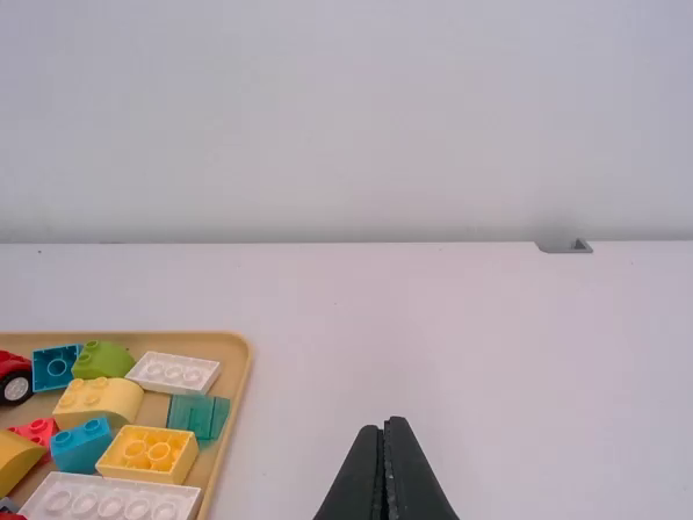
Q: Where's the yellow brick at [149, 450] relative to you, gripper frame, all three ways? In centimetres, please. Digits only. Count left and up and forward as positive.
A: [14.5, -14.4, 13.4]
Q: Tell me the gap between the fingertips and the pale yellow curved block at [100, 401]. In centimetres, please. Digits only.
A: 30.0
Q: What's the range from the camera to the tan tray at [239, 351]? In centimetres, please. Digits only.
A: 39.1
Q: how much do we shift the wrist sideways to center the fingers on the tan tray at [239, 351]
In centimetres, please. Digits only. Use signs: + is left.
A: 12.3
